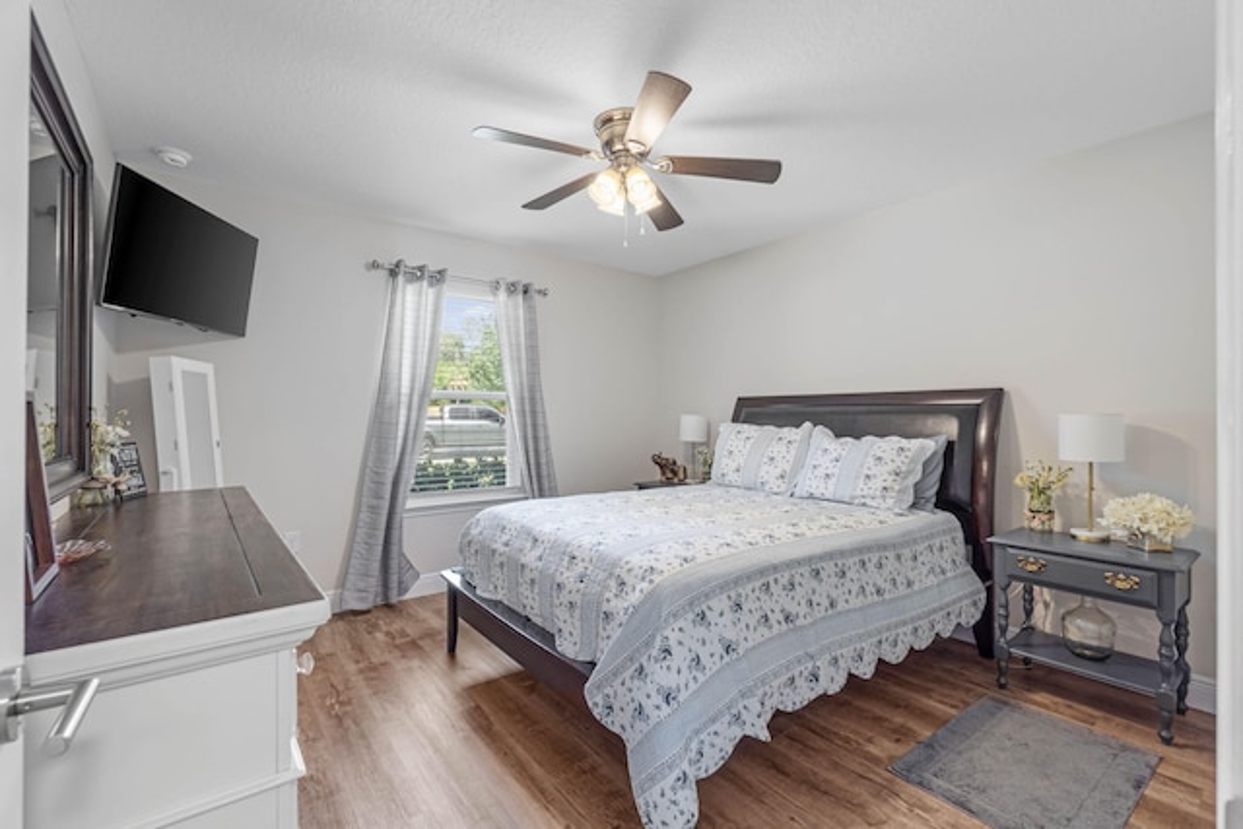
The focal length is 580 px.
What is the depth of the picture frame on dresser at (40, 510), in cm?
97.5
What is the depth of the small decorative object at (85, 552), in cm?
119.2
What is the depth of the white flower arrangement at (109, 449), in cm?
205.9
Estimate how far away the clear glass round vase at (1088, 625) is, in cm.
264.5
